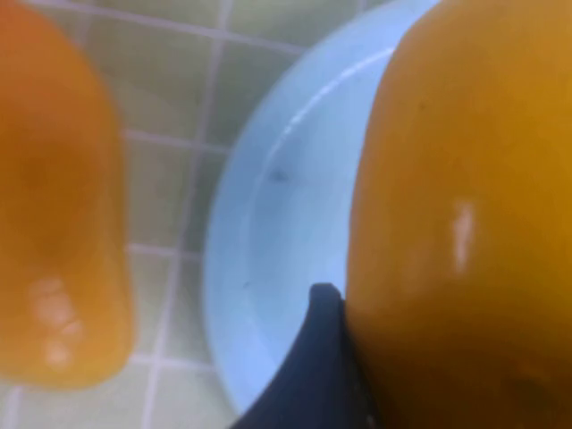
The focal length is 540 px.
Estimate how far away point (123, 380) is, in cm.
19.8
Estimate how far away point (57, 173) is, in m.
0.14
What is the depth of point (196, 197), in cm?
19.6
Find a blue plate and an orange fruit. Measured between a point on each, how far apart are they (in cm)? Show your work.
Blue plate: pixel (269, 242), depth: about 19.4 cm
Orange fruit: pixel (54, 206), depth: about 13.7 cm
Offset across the image: about 5.5 cm
Depth offset = 19.4 - 13.7 = 5.7 cm
Straight-line distance = sqrt(offset across the image^2 + depth offset^2) = sqrt(5.5^2 + 5.7^2) = 7.9 cm
